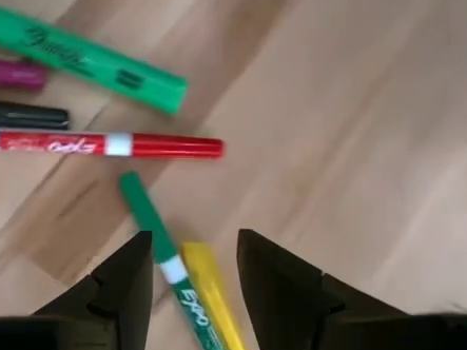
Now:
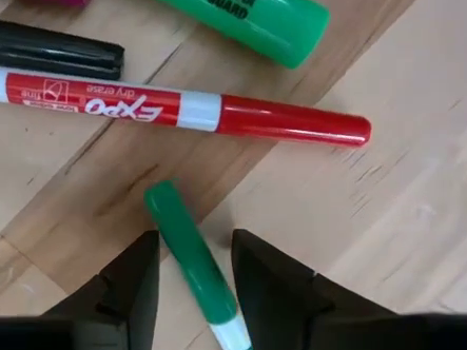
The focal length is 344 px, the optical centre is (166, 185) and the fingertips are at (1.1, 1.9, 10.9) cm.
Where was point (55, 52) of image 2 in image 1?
[28, 117]
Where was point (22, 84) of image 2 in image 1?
[8, 137]
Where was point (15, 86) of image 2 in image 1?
[4, 139]
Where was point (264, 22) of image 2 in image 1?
[150, 91]
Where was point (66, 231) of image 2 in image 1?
[41, 228]
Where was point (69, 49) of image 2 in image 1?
[36, 114]
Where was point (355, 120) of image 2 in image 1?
[216, 142]
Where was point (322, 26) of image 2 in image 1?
[183, 91]
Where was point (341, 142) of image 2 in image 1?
[208, 155]
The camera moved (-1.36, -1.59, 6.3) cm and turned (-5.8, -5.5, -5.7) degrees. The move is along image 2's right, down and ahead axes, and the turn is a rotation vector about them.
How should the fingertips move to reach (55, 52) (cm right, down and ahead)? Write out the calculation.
Match in image 1: (28, 117)
Lens distortion: small
With the camera's turn undone = (28, 117) rotated by (5.8, 5.5, 5.7) degrees = (71, 71)
Shift in y = 71 - 52 = 19 px
Pixels from centre = 71 - 185 = -114 px
Depth = (focal length · move down - pixels from centre · move ahead) / shift = (344 · (-1.59) - (-114) · 6.3) / 19 = (-546.96 - (-718.2)) / 19 = 171.24 / 19 = 9.0 cm
Right of the camera = (x - centre x) · depth / focal length = (55 - 166) · 9.0 / 344 = -2.9 cm
Down from the camera = (y - centre y) · depth / focal length = (52 - 185) · 9.0 / 344 = -3.5 cm
From the fingertips = (right, down, depth) - fingertips = (-2.9, -3.5, 9.0) - (1.1, 1.9, 10.9) = (-4.0, -5.4, -1.9) cm
Between the fingers? no
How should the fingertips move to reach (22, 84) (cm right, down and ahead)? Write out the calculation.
Match in image 1: (8, 137)
Lens distortion: small
With the camera's turn undone = (8, 137) rotated by (5.8, 5.5, 5.7) degrees = (51, 90)
Shift in x = 51 - 22 = 29 px
Pixels from centre = 51 - 166 = -115 px
Depth = (focal length · move right - pixels from centre · move ahead) / shift = (344 · (-1.36) - (-115) · 6.3) / 29 = (-467.84 - (-724.5)) / 29 = 256.66 / 29 = 8.9 cm
Right of the camera = (x - centre x) · depth / focal length = (22 - 166) · 8.9 / 344 = -3.7 cm
Down from the camera = (y - centre y) · depth / focal length = (84 - 185) · 8.9 / 344 = -2.6 cm
From the fingertips = (right, down, depth) - fingertips = (-3.7, -2.6, 8.9) - (1.1, 1.9, 10.9) = (-4.8, -4.5, -2.0) cm
Between the fingers? no
